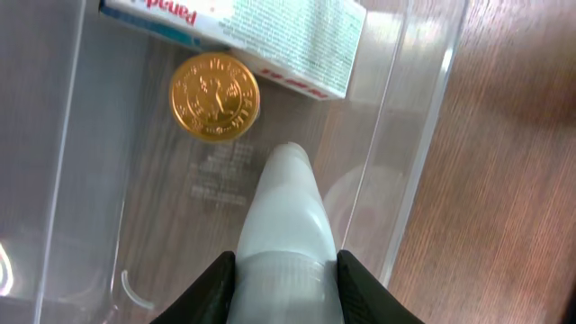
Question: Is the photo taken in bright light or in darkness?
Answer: Bright

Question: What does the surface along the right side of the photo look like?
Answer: It is a brown surface that looks like wood.

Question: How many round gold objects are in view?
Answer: There is one round gold object.

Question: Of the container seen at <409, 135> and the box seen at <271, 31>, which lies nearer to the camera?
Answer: The box.

